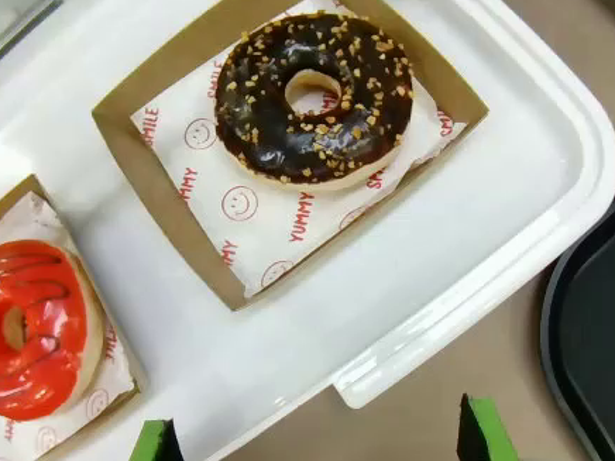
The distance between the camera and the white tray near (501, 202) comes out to 9.0 inches.
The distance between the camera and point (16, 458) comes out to 9.5 inches.
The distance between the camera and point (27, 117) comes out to 11.3 inches.
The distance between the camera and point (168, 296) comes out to 9.7 inches.
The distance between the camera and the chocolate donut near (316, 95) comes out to 9.5 inches.
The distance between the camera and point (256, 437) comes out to 9.1 inches.
